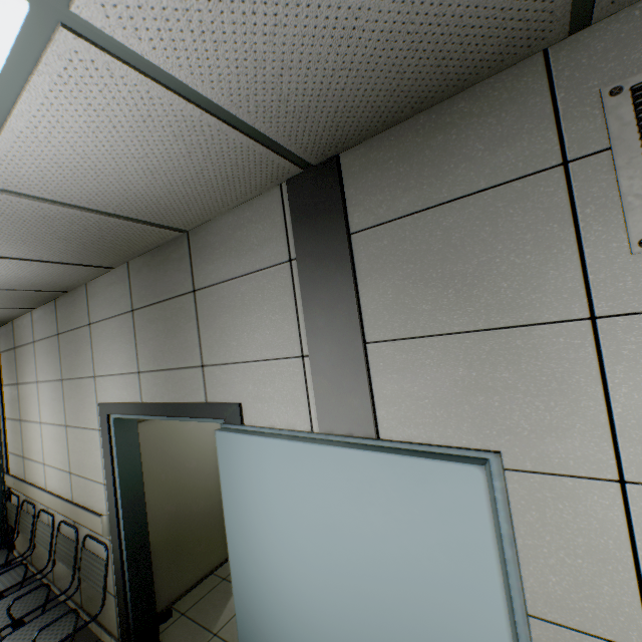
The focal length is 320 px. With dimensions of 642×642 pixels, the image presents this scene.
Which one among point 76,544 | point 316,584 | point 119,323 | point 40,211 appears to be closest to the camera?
point 316,584

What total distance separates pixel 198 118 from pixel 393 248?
85cm

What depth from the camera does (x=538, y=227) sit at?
1.04 m

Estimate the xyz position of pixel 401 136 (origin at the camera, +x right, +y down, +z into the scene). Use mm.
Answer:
(324, -738, 1286)

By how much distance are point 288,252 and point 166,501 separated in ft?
9.62

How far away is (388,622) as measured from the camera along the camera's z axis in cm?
118

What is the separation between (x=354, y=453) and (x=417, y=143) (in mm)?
1229

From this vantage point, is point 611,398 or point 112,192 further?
point 112,192

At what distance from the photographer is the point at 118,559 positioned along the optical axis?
108 inches

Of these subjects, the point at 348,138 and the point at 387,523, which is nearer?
the point at 387,523

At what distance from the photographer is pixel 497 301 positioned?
1.11m

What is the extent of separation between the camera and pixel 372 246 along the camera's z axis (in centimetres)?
137

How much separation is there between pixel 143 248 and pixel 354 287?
1680 mm

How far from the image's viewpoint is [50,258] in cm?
221

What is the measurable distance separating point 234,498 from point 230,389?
0.58 metres

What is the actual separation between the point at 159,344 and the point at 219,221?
1.03 m

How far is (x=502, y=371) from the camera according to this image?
43.8 inches

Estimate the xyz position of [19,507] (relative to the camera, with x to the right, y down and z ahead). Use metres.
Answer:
(-3.99, 2.47, 4.25)

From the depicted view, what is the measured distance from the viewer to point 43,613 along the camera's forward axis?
2.77 m

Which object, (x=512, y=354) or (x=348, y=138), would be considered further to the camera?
(x=348, y=138)

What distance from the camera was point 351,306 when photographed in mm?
1402

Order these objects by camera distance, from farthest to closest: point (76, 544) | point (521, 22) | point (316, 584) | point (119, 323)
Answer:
point (76, 544)
point (119, 323)
point (316, 584)
point (521, 22)

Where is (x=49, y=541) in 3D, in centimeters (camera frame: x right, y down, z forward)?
(-297, 241, 352)
